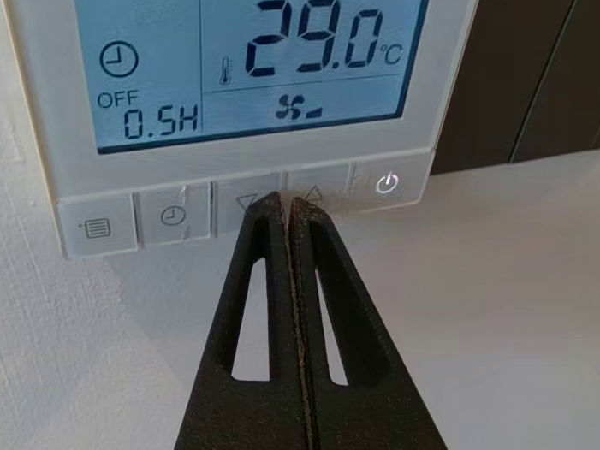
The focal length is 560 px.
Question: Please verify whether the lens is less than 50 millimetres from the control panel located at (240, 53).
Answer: Nope

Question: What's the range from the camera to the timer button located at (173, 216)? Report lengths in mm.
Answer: 119 millimetres

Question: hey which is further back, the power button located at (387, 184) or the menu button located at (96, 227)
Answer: The power button

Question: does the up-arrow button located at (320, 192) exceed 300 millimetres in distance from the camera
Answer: Nope

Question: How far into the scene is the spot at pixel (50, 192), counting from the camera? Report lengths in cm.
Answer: 10.5 centimetres

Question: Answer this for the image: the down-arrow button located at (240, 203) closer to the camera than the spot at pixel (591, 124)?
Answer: Yep

